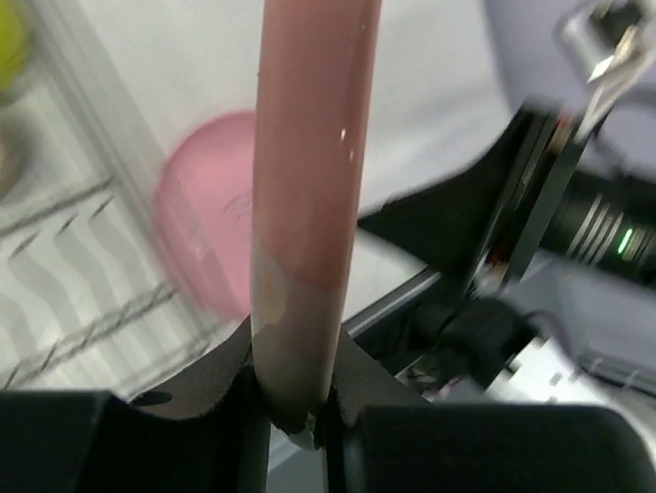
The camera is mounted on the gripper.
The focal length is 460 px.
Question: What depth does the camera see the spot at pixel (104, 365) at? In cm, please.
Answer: 40.0 centimetres

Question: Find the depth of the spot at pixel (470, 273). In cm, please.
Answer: 25.2 centimetres

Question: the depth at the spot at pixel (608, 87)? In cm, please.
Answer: 23.3 centimetres

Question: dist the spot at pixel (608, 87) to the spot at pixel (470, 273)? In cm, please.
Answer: 11.6 centimetres

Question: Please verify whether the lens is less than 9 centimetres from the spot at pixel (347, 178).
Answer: Yes

